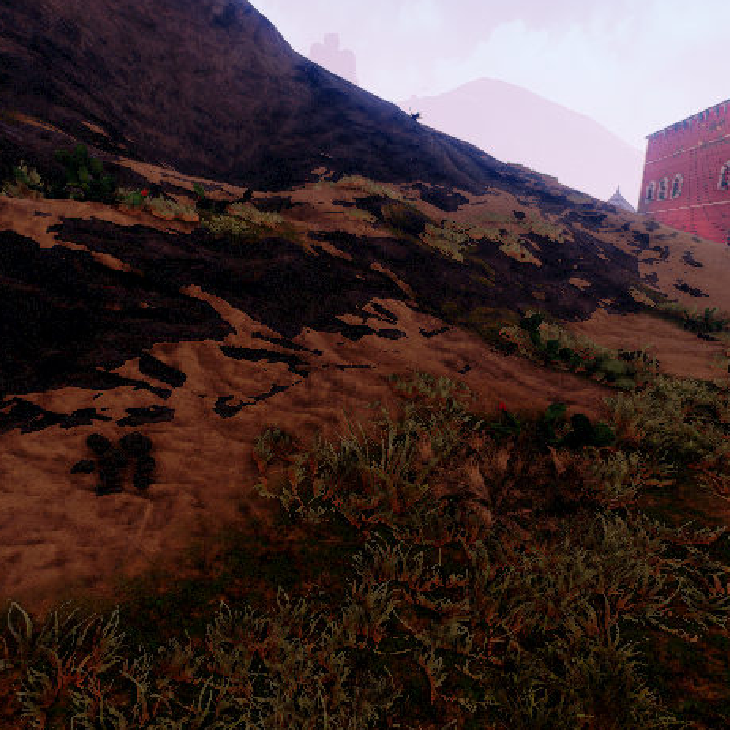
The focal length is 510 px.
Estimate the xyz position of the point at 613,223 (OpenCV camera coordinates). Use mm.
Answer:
(8890, -5005, 17965)

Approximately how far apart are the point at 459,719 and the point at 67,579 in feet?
5.25

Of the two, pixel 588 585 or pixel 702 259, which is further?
pixel 702 259

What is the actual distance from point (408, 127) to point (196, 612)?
1794cm

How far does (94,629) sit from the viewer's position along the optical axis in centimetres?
187

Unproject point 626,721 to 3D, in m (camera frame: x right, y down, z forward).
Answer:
(0.83, 1.13, 1.53)

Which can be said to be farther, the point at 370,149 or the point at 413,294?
the point at 370,149

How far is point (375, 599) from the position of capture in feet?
6.78

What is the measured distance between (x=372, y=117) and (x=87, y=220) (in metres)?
14.4

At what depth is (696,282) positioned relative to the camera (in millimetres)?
14072

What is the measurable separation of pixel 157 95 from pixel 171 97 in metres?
0.46

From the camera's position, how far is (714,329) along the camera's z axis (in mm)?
10163

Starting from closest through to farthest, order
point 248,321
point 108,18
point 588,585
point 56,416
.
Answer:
point 588,585, point 56,416, point 248,321, point 108,18

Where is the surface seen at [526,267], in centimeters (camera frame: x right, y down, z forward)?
(338, -200, 1051)

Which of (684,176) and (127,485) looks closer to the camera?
(127,485)

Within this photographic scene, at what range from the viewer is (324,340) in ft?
16.2

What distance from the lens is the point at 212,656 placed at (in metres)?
1.84

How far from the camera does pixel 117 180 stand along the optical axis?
7411 millimetres

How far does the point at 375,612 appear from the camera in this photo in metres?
2.01

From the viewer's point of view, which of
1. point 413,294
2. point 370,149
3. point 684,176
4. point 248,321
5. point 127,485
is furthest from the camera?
point 684,176

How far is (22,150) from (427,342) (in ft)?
18.7

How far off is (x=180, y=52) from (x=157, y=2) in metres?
1.32

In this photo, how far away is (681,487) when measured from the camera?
3.32 meters
